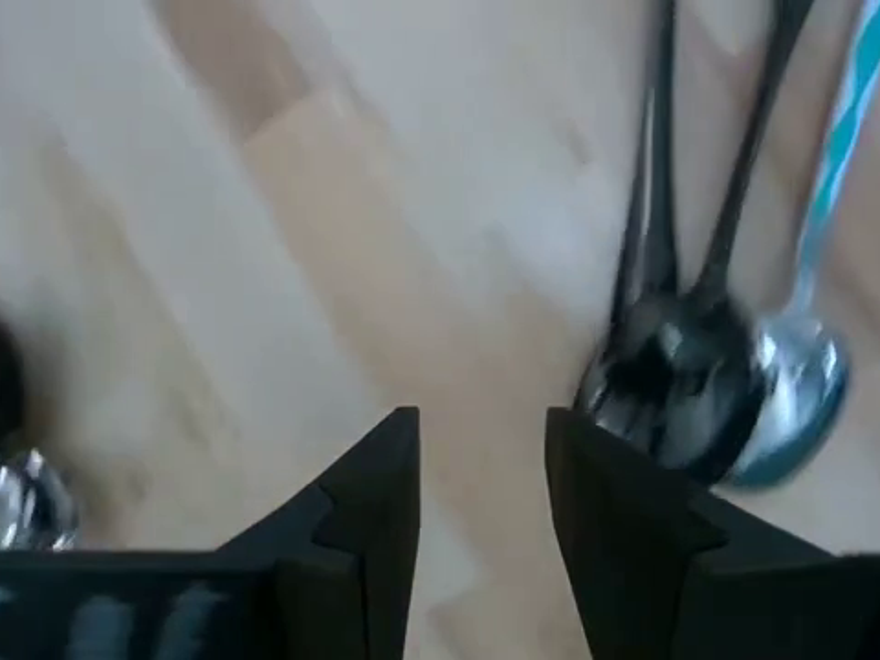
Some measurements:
is it lined up with the black spoon at (x=673, y=384) within 4 centimeters or not -> Nope
You're trying to reach the silver spoon at (x=800, y=349). Move left or right? -> It's right for the silver spoon at (x=800, y=349).
How far forward of the tool tip is the black spoon at (x=673, y=384), along the tool axis in cm? -> About 4.4 centimeters.
